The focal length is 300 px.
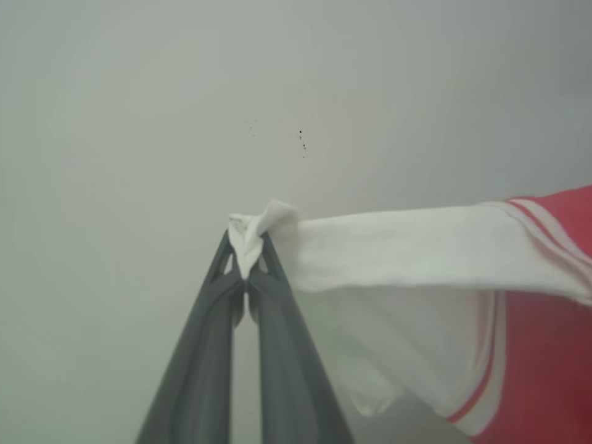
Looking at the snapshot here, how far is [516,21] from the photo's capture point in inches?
25.13

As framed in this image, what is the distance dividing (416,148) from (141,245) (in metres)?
0.548

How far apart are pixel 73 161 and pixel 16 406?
462mm

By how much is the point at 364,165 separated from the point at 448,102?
21.5 centimetres

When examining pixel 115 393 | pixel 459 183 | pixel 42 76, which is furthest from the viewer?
pixel 459 183

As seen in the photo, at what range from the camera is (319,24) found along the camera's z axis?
527mm

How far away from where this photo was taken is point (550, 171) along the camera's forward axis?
27.72 inches

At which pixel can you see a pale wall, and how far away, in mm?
(111,94), 451 mm

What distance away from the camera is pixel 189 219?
0.517 meters

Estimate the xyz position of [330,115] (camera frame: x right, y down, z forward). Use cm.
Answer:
(6.1, -19.6, 55.9)

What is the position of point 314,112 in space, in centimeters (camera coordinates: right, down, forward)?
(3.2, -19.9, 55.0)

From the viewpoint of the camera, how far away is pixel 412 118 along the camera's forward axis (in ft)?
1.981

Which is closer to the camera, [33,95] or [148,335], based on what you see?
[33,95]

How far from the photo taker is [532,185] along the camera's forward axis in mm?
695

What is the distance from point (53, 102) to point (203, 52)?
0.257m

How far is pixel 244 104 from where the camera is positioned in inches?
20.26

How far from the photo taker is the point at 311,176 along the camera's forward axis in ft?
1.851

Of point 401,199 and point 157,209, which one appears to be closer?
point 157,209
